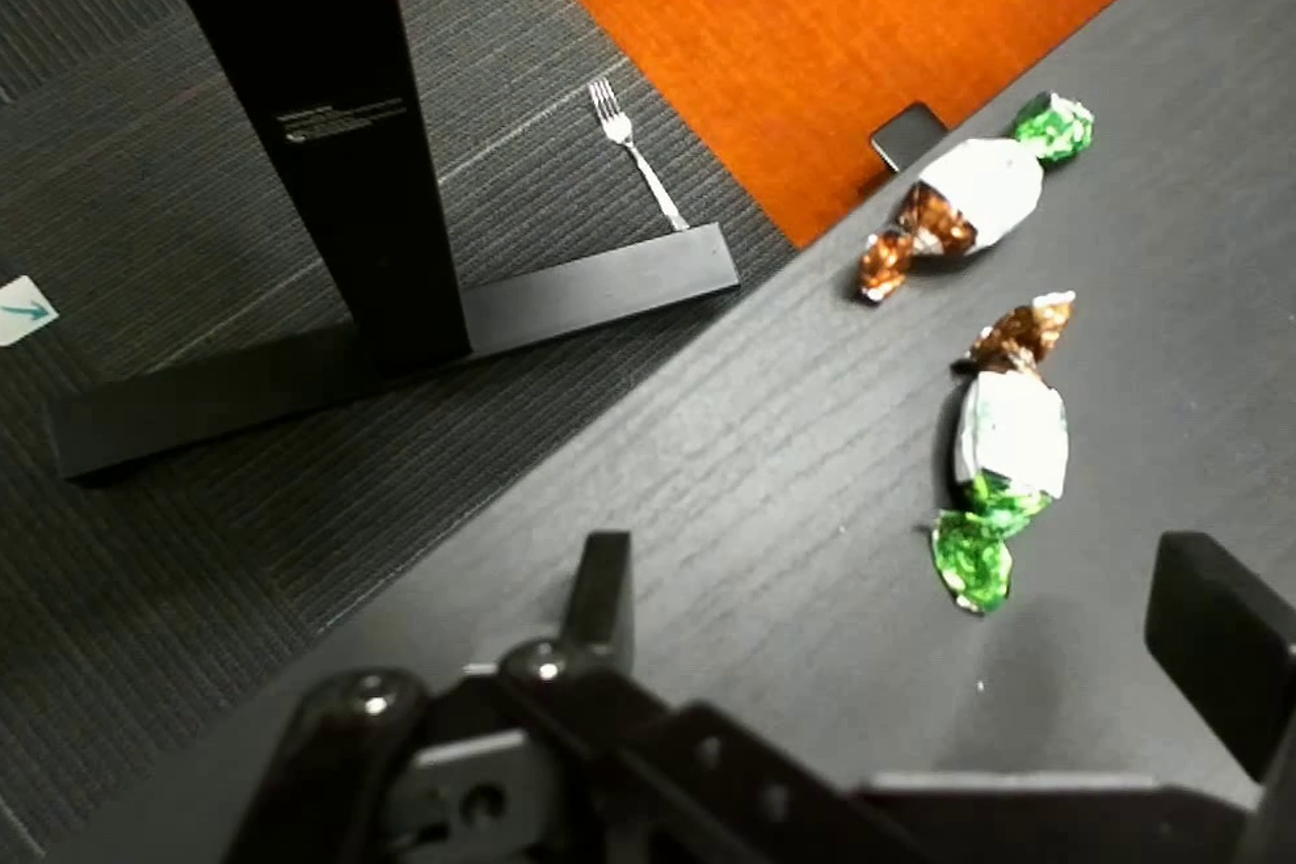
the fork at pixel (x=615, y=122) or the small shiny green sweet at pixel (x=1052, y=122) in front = The small shiny green sweet.
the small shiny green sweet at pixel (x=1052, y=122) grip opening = 1.6 cm.
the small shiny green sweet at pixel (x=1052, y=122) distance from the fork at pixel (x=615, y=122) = 89.0 cm.
